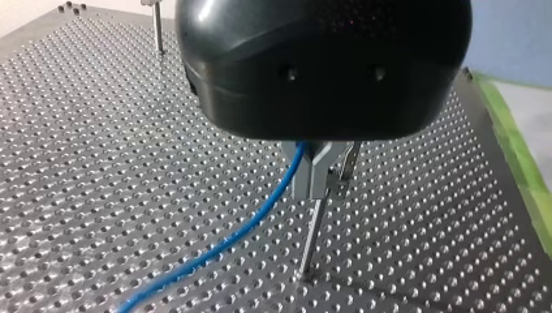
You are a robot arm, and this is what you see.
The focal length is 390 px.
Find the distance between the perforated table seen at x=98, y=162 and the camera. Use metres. roughly 0.447 m
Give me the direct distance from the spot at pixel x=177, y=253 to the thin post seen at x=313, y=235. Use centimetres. roughly 12.8 cm
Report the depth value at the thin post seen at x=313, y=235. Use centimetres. roughly 32.5 cm
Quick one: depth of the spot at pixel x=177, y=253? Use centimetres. roughly 36.2 cm
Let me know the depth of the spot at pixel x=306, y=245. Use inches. roughly 13.2 in
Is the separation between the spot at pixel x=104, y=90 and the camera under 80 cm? yep
